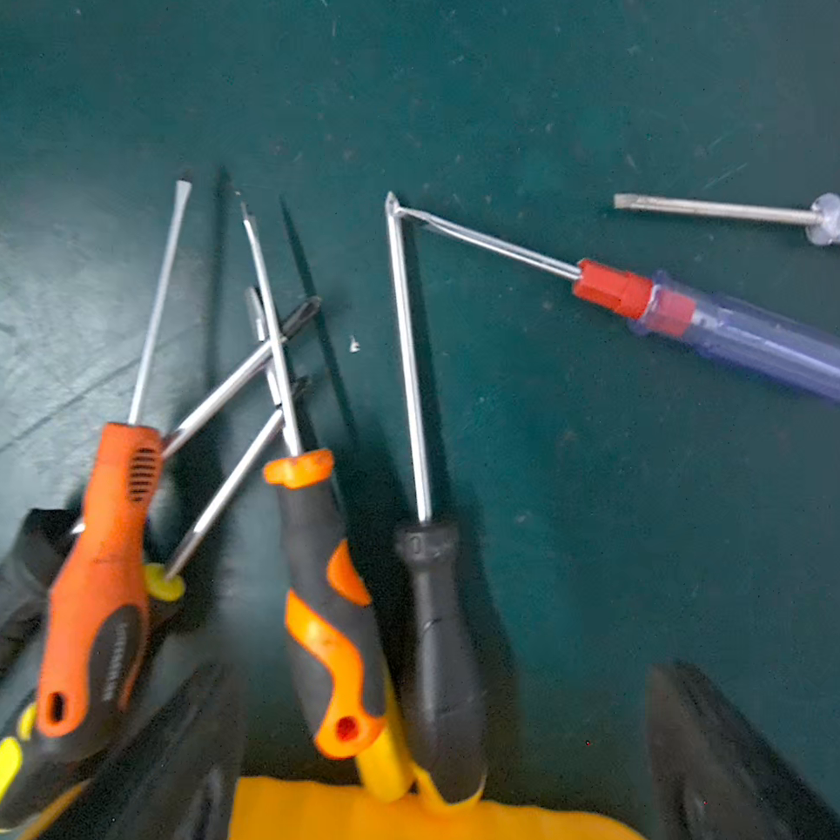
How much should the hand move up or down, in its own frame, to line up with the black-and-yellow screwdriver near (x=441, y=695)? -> The gripper should go 0.081 m down.
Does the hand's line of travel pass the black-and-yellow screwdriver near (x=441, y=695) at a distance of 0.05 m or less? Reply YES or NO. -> NO
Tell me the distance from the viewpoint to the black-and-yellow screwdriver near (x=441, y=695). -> Depth: 0.185 m.
